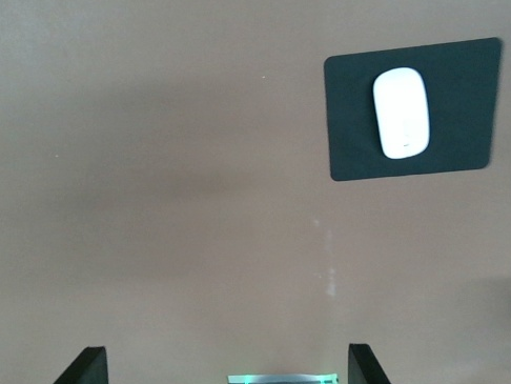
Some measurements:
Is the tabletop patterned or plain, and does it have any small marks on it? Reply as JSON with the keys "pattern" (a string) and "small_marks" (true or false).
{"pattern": "plain", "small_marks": true}
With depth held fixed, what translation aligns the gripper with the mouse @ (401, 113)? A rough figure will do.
right 19 cm; up 14 cm
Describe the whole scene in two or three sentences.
The view looks down on a mostly empty, beige-brown table. A white computer mouse sits on a dark mouse pad at the upper right. Two dark gripper fingers reach in from the bottom edge, with part of a shiny, greenish-edged object between them.
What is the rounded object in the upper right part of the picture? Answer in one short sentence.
It is a computer mouse.
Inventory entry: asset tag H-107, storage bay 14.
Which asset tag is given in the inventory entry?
H-107
